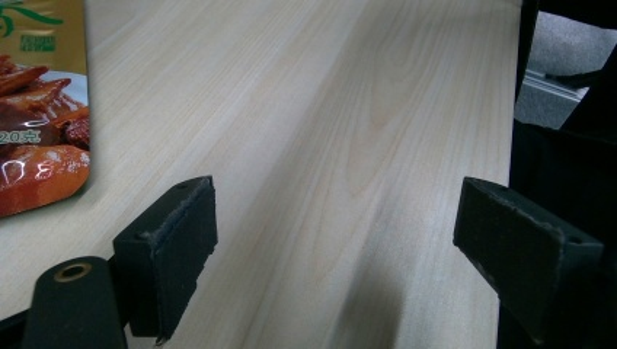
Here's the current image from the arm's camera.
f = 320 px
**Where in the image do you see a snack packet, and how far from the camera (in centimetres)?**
(40, 109), 14cm

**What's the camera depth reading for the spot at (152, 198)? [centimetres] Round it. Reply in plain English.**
The camera is 13cm from the spot at (152, 198).

